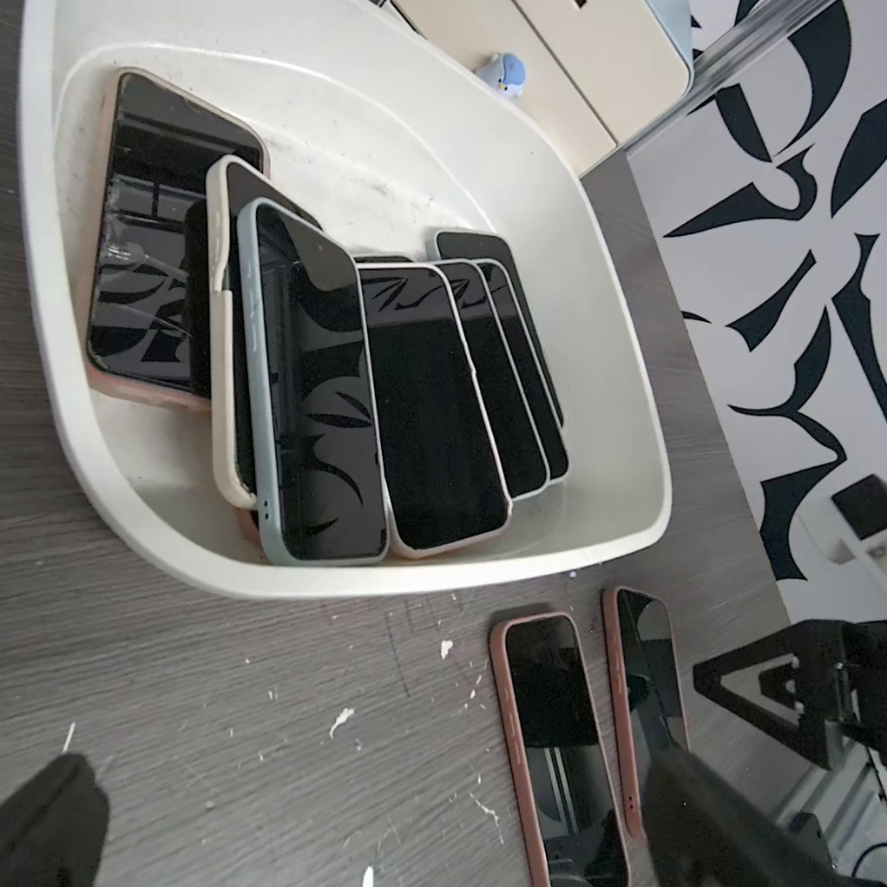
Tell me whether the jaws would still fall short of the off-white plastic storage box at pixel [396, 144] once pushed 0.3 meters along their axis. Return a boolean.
True
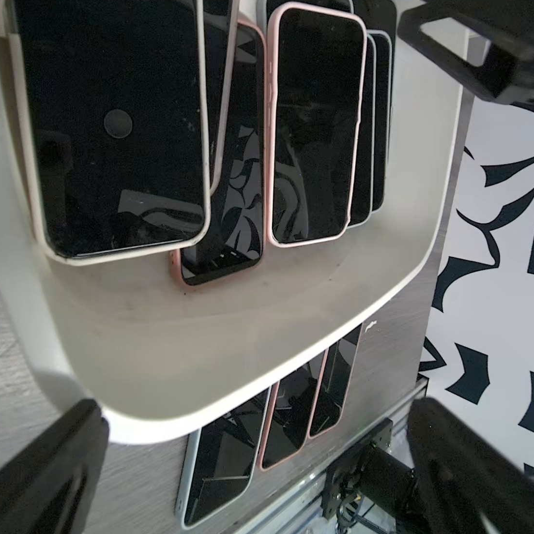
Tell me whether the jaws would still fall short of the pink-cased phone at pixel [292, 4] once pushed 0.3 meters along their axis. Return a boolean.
False
